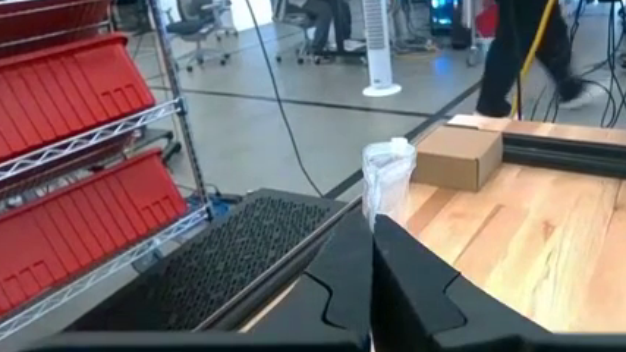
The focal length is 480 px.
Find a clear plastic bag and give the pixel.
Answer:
[386, 181]

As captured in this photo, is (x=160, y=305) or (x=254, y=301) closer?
(x=254, y=301)

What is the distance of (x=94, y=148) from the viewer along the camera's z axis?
3.969 feet

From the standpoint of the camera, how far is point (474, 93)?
3.363 meters

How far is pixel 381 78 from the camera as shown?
11.978 feet

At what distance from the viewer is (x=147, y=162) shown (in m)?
1.361

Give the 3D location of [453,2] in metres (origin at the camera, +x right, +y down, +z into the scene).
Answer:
(1.348, -1.664, 4.424)

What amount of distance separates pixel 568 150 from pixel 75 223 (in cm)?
111.6

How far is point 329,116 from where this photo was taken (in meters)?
3.339

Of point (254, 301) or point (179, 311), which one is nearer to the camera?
point (254, 301)

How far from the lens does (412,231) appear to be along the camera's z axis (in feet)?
1.945

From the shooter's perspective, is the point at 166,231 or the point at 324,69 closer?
the point at 166,231

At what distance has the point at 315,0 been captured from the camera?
4.456 m

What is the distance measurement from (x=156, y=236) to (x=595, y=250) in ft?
3.659

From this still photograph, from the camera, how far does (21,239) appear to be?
1.131 m

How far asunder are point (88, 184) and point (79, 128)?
0.634 feet

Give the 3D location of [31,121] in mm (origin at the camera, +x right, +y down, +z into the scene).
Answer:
(-621, -122, 1055)

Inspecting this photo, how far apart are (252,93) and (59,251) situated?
3161 mm
